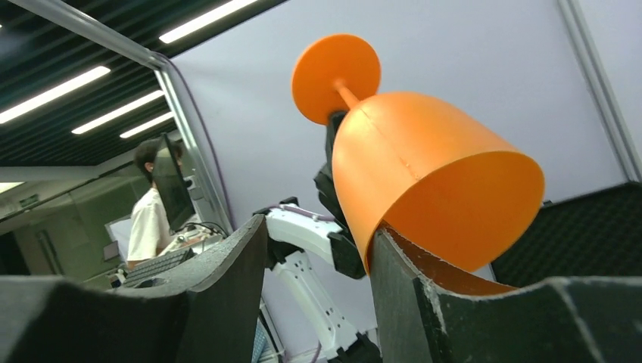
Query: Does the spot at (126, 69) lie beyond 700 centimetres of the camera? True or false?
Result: False
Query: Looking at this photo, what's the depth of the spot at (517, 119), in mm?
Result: Its depth is about 831 millimetres.
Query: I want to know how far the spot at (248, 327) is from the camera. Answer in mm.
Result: It's roughly 107 millimetres from the lens.
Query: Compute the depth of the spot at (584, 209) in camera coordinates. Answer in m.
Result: Close to 0.701 metres.
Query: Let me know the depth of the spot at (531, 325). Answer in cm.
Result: Roughly 3.8 centimetres.
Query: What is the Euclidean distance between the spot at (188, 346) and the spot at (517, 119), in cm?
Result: Approximately 95.5 centimetres.
